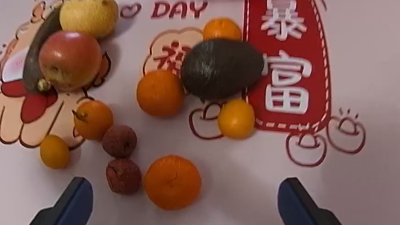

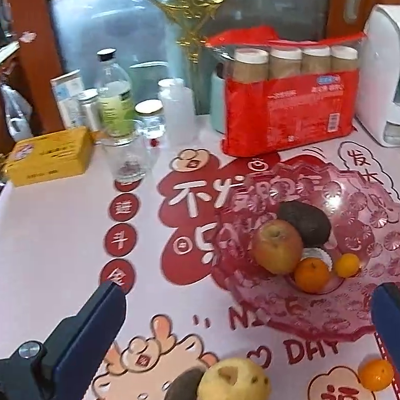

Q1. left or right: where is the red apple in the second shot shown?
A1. right

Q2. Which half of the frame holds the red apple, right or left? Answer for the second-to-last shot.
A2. left

